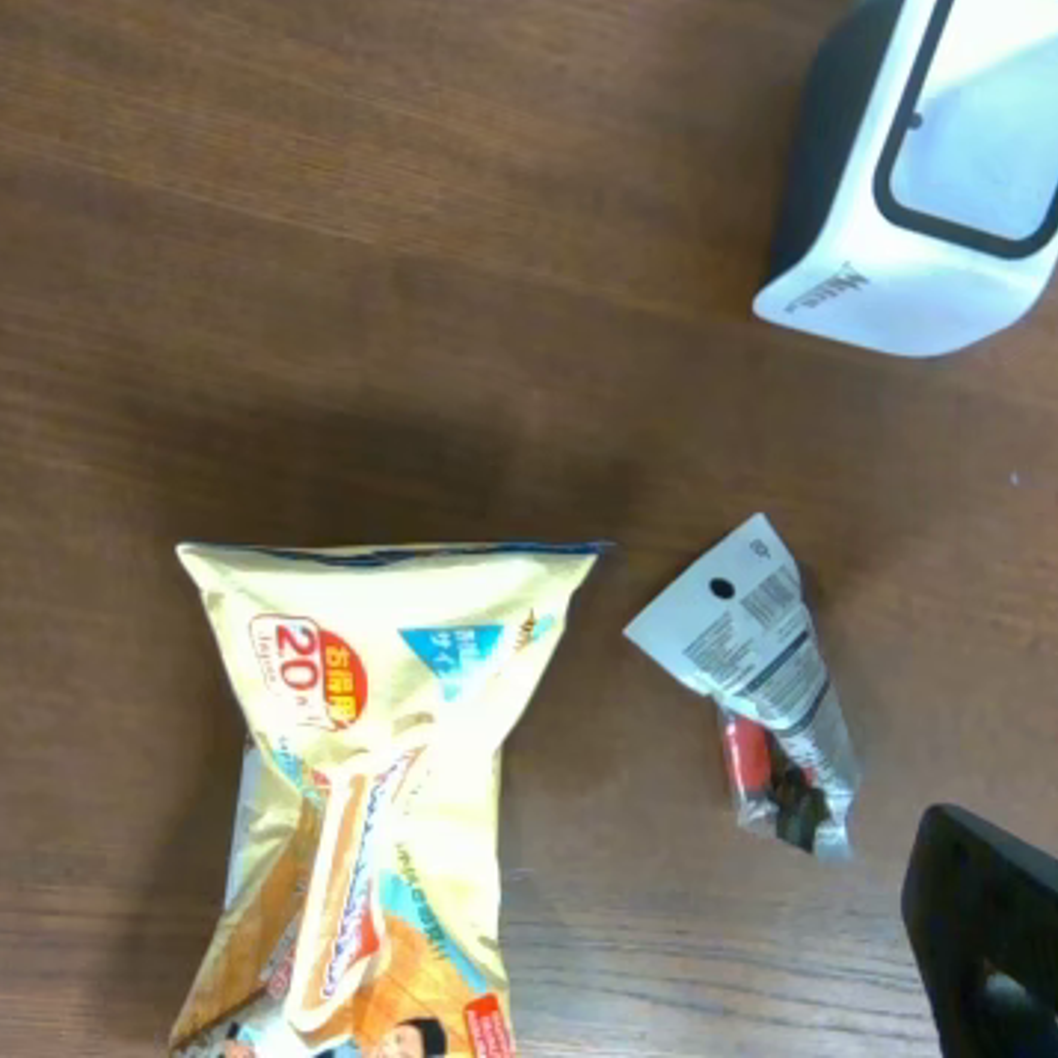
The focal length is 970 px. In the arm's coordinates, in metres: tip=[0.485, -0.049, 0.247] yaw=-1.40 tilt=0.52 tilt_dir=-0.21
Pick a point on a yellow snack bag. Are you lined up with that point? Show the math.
Yellow snack bag: at (389, 641)
Where the gripper would land: (304, 659)
Gap right in the image ≈ 0.025 m
Gap up in the image ≈ 0.004 m
Image right, in the arm's axes = (cos(yaw), sin(yaw)) = (cos(-1.40), sin(-1.40)) = (0.170, -0.985)
Image up, in the arm's axes = (-sin(yaw), cos(yaw)) = (0.985, 0.170)
Move = gap right × image right + gap up × image up = 0.025 × (0.170, -0.985) + 0.004 × (0.985, 0.170) = (0.008, -0.024) m
Goal = tip + move = (0.485, -0.049) + (0.008, -0.024) = (0.493, -0.073) m
Length of the move = √(0.008² + (-0.024)²) = 0.025 m
Lined up (within 0.02 m)? 0.025 ≥ 0.02, so no
